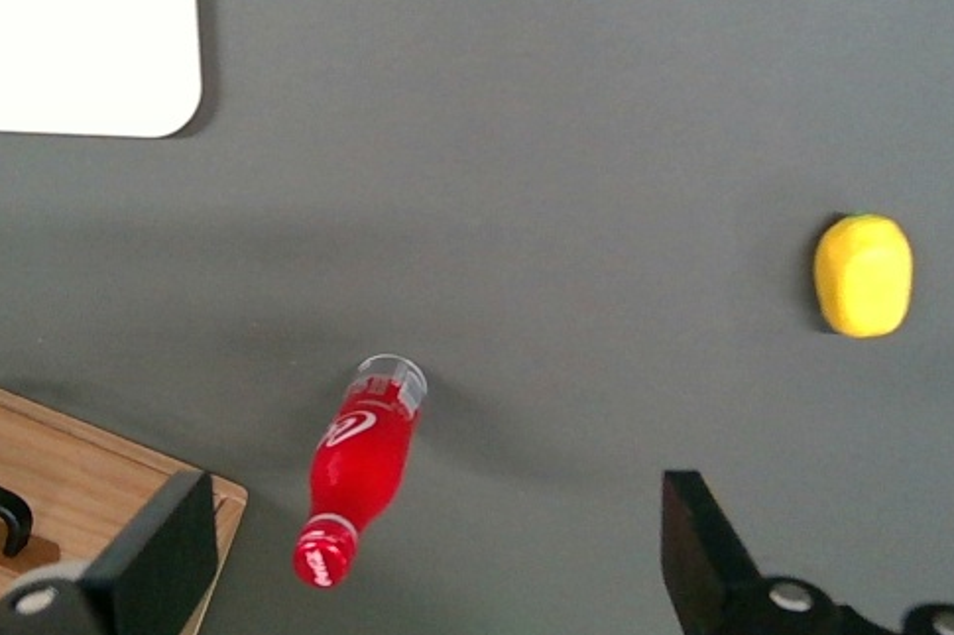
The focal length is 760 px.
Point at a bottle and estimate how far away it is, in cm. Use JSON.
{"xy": [360, 455], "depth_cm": 41.9}
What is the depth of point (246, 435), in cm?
55.6
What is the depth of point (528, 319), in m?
0.521
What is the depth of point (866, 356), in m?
0.518
